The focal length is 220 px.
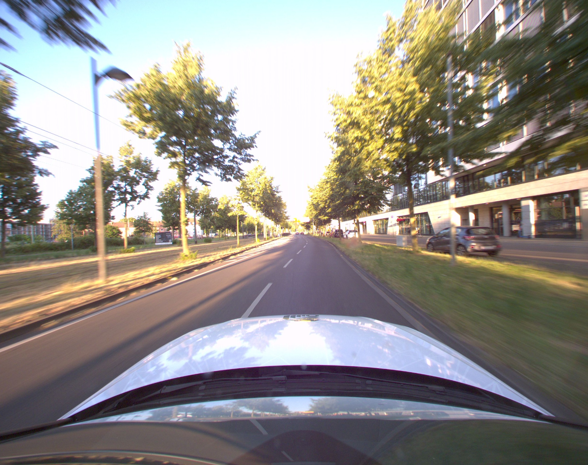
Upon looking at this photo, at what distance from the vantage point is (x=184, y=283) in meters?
6.69

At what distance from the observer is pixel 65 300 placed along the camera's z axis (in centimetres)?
449

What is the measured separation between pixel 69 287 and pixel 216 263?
542 cm

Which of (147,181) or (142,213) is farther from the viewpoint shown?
(142,213)

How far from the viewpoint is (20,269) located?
11059 millimetres

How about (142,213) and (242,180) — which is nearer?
(242,180)

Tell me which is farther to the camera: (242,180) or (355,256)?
(242,180)

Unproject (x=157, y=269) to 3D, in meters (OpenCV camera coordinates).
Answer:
(-5.27, 1.41, 8.21)

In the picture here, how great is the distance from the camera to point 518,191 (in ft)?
61.9

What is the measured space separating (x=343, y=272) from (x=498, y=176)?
23.3 metres

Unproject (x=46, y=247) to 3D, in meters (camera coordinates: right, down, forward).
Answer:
(-39.61, 2.58, 34.58)

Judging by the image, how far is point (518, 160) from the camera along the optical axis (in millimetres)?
5506

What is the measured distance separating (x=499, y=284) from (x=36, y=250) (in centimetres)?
5231

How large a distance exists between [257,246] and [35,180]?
2401 centimetres

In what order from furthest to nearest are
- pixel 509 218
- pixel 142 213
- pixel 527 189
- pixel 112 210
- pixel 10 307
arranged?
1. pixel 142 213
2. pixel 112 210
3. pixel 509 218
4. pixel 527 189
5. pixel 10 307

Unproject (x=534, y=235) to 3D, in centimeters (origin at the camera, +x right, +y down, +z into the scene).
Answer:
(1955, 36, 1820)

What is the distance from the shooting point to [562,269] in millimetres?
6074

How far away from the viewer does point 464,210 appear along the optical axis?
27.0 meters

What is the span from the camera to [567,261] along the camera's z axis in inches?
324

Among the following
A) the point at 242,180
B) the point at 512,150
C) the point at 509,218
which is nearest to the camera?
the point at 512,150

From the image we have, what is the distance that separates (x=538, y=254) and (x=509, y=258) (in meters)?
2.15

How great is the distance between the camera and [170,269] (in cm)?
811

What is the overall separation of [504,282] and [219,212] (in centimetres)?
5036
